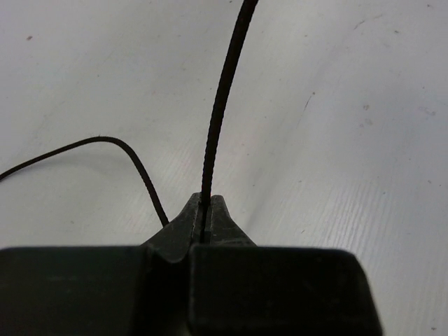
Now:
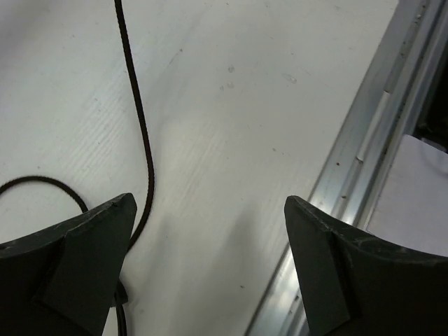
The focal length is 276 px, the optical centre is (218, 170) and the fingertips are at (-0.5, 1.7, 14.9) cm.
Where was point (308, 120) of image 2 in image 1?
out of view
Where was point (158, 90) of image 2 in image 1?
[295, 134]
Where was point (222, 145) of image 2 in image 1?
[376, 180]
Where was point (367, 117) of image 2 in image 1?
out of view
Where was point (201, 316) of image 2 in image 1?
out of view
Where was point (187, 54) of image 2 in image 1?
[321, 97]
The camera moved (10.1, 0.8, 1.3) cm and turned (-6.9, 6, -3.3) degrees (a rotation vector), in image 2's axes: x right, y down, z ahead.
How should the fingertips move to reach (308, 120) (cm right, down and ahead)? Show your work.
Match in image 1: out of view, so can't triangulate
Depth ≈ 22.9 cm
Right of the camera = (x - centre x) × depth / focal length = (308 - 218) × 22.9 / 276 = 7.5 cm
Down from the camera = (y - centre y) × depth / focal length = (120 - 170) × 22.9 / 276 = -4.1 cm
Offset = (right, down, depth) - fingertips = (7.5, -4.1, 22.9) - (-0.5, 1.7, 14.9) = (8.0, -5.8, 8.0) cm
If I closed now, would that point be between the fingertips? no
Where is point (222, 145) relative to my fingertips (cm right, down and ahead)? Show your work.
Match in image 1: (376, 180)
Lens distortion: small
With the camera's turn undone = (376, 180) rotated by (6.9, -6, 3.3) degrees = (340, 155)
Parallax in x = 340 - 222 = 118 px
Pixels from centre = 340 - 218 = 122 px
Depth = (focal length × move right - pixels from centre × move ahead) / parallax = (276 × 10.1 - 122 × 1.3) / 118 = (2787.6 - 158.6) / 118 = 2629 / 118 = 22.3 cm
Right of the camera = (x - centre x) × depth / focal length = (222 - 218) × 22.3 / 276 = 0.3 cm
Down from the camera = (y - centre y) × depth / focal length = (145 - 170) × 22.3 / 276 = -2.0 cm
Offset = (right, down, depth) - fingertips = (0.3, -2.0, 22.3) - (-0.5, 1.7, 14.9) = (0.8, -3.7, 7.4) cm
If I closed now, would that point be between the fingertips? no
